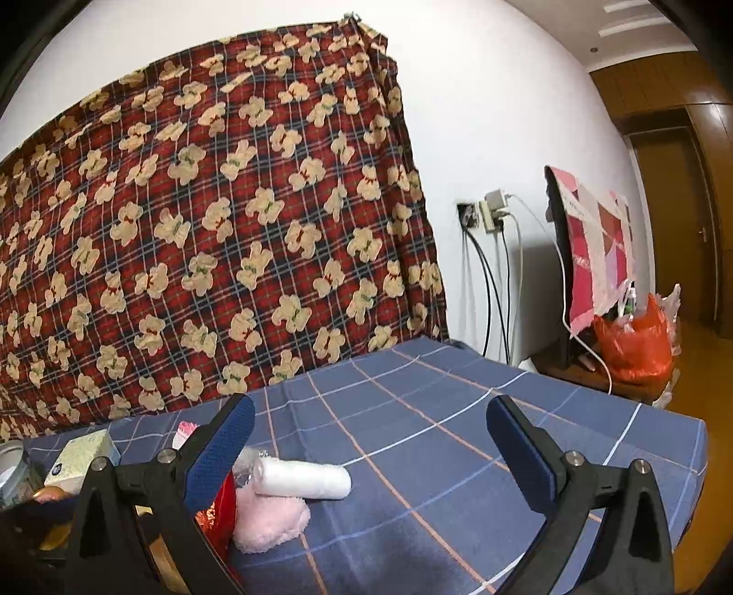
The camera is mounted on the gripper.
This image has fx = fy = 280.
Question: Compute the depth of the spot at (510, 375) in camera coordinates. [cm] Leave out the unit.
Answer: 36.8

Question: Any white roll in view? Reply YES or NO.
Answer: YES

